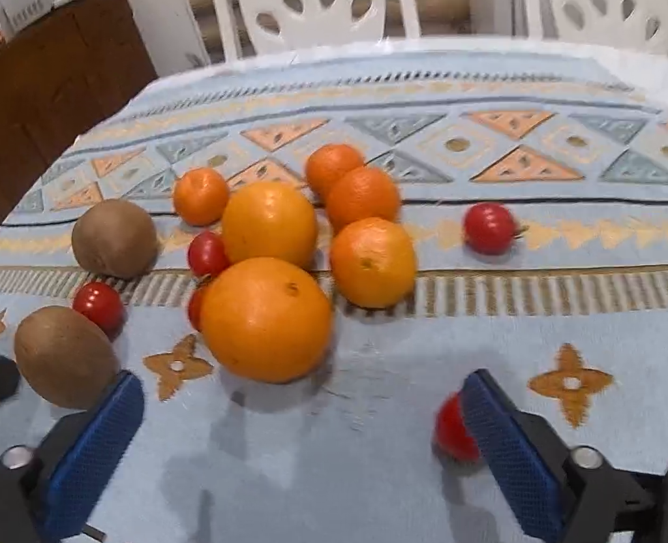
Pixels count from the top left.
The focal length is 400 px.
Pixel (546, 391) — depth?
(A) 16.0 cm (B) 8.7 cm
A
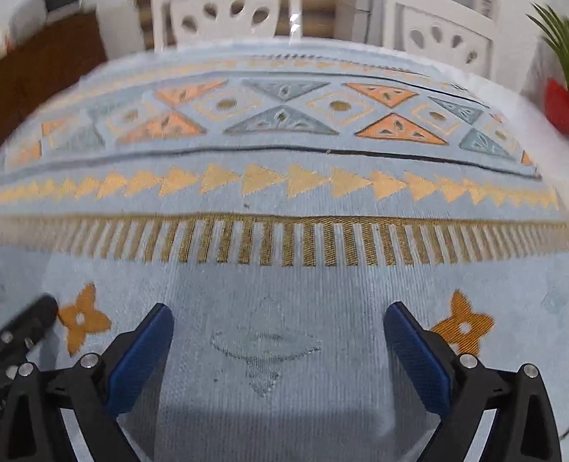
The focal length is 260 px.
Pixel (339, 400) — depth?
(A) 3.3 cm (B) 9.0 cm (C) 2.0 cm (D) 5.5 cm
B
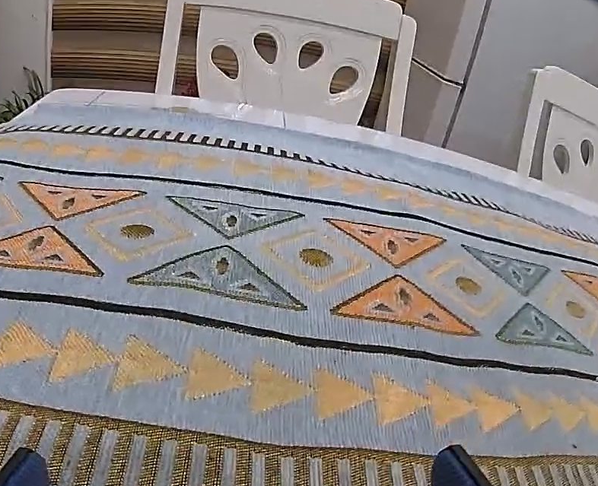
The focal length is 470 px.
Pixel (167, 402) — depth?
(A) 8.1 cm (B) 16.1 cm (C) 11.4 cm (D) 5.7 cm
B
